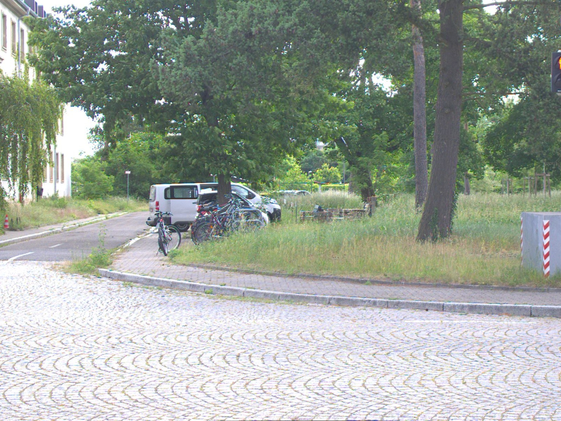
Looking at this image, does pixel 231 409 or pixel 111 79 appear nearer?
pixel 231 409

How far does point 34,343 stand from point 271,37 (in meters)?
9.84

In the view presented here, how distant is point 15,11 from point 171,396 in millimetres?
59768

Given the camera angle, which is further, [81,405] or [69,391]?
[69,391]

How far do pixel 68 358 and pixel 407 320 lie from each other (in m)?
4.89

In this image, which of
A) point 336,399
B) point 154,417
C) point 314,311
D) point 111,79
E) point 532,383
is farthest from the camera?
point 111,79

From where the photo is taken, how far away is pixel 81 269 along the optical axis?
77.1 feet

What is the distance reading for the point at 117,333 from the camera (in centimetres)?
1265

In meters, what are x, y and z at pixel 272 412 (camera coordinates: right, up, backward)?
(-0.06, -1.38, -8.29)

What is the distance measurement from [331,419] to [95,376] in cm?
263

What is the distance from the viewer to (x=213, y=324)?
1360 centimetres

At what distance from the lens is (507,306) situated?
610 inches

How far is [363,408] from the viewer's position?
838cm

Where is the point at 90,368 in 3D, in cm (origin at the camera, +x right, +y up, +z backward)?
(-160, -132, -1017)

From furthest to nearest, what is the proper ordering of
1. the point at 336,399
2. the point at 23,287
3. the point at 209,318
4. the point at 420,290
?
the point at 23,287
the point at 420,290
the point at 209,318
the point at 336,399

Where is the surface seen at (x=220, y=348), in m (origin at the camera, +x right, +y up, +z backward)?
(-0.57, -1.30, -11.34)

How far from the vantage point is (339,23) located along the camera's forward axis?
21.4 meters

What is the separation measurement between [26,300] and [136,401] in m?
8.55

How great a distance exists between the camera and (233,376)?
9.70 metres

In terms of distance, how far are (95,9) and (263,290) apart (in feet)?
71.4

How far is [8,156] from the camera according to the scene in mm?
47813

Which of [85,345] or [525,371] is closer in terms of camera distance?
[525,371]

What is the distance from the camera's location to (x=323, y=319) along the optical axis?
14.1 meters
